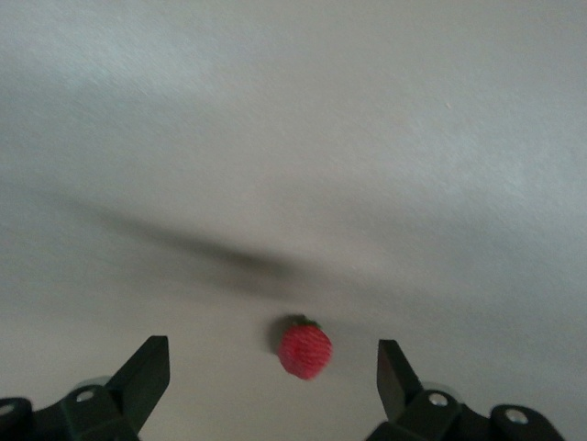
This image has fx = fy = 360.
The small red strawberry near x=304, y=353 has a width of 3 centimetres.
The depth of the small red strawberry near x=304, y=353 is 21 centimetres.
